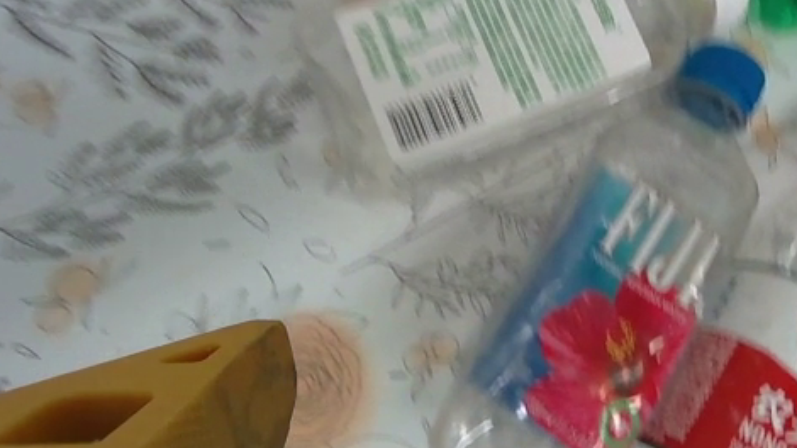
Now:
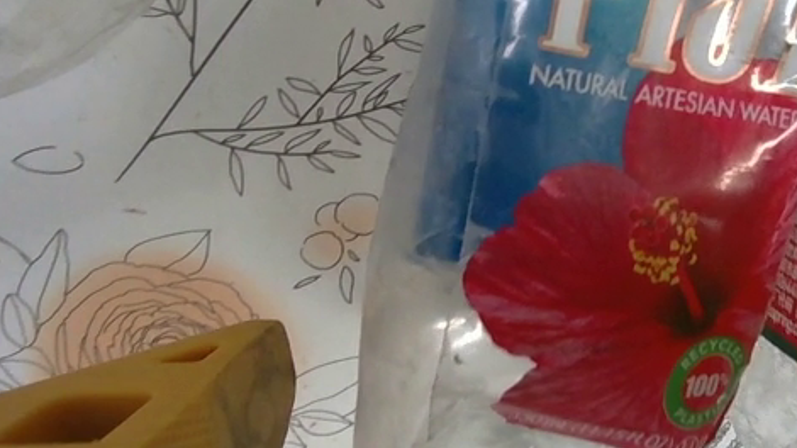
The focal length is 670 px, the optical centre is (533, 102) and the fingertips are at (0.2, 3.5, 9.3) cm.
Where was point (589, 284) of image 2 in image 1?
[587, 344]
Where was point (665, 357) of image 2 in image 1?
[608, 398]
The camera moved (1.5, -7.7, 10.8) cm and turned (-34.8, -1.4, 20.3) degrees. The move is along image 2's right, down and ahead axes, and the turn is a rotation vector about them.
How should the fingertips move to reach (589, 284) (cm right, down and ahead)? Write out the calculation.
Same point in image 1: (587, 344)
Lens distortion: small
Corrected for the turn = (587, 344) rotated by (34.8, 1.4, -20.3) degrees = (609, -105)
Parallax in y = -105 - 284 = -389 px
Pixels from centre = -105 - 102 = -207 px
Depth = (focal length * move down - pixels from centre * move ahead) / parallax = (670 * (-7.7) - (-207) * 10.8) / (-389) = (-5159 - (-2235.6)) / (-389) = -2923.4 / (-389) = 7.5 cm
Right of the camera = (x - centre x) * depth / focal length = (589 - 533) * 7.5 / 670 = 0.6 cm
Down from the camera = (y - centre y) * depth / focal length = (284 - 102) * 7.5 / 670 = 2.0 cm
From the fingertips = (right, down, depth) - fingertips = (0.6, 2.0, 7.5) - (0.2, 3.5, 9.3) = (0.4, -1.5, -1.8) cm
Between the fingers? no
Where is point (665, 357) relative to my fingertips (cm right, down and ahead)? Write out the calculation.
Same point in image 1: (608, 398)
Lens distortion: small
Corrected for the turn = (608, 398) rotated by (34.8, 1.4, -20.3) degrees = (642, -64)
Parallax in y = -64 - 357 = -421 px
Pixels from centre = -64 - 102 = -166 px
Depth = (focal length * move down - pixels from centre * move ahead) / parallax = (670 * (-7.7) - (-166) * 10.8) / (-421) = (-5159 - (-1792.8)) / (-421) = -3366.2 / (-421) = 8.0 cm
Right of the camera = (x - centre x) * depth / focal length = (665 - 533) * 8.0 / 670 = 1.6 cm
Down from the camera = (y - centre y) * depth / focal length = (357 - 102) * 8.0 / 670 = 3.0 cm
From the fingertips = (right, down, depth) - fingertips = (1.6, 3.0, 8.0) - (0.2, 3.5, 9.3) = (1.4, -0.5, -1.3) cm
Between the fingers? yes
